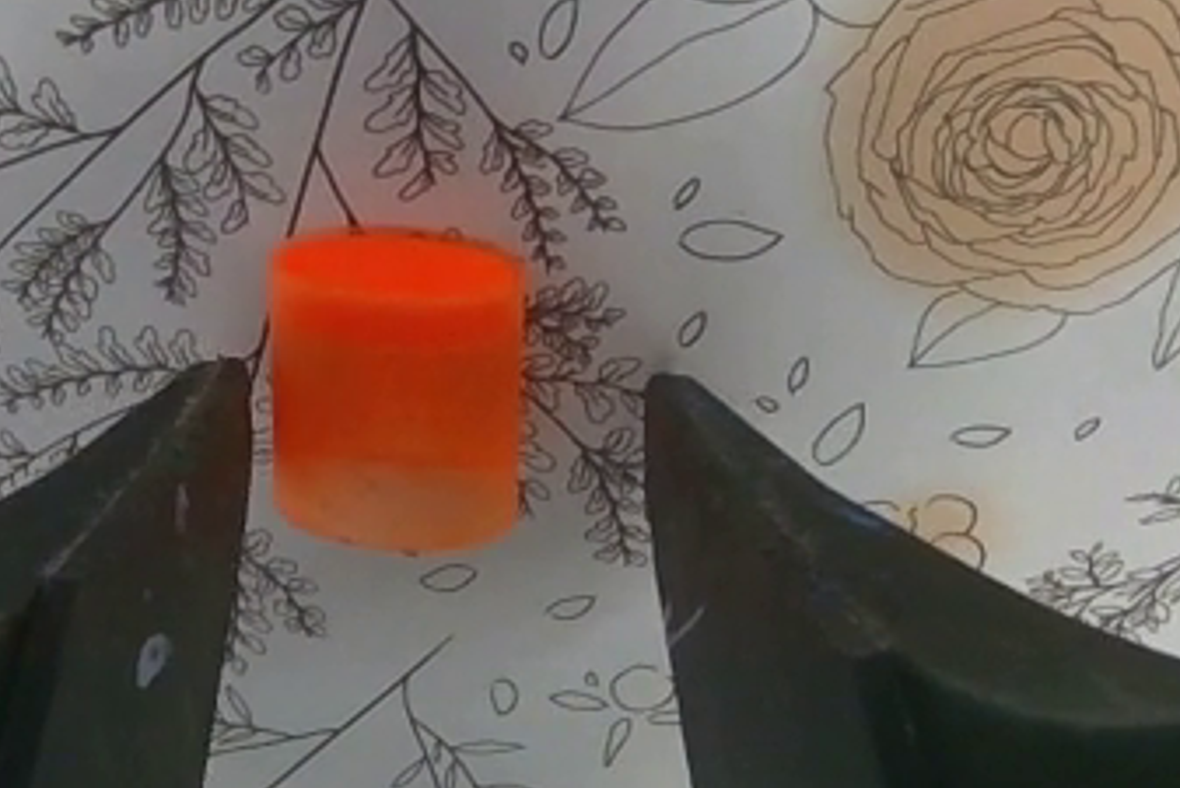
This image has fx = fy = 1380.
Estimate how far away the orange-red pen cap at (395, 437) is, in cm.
14.6
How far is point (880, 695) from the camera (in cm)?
6.7
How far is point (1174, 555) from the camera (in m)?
0.154
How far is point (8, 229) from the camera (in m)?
0.150
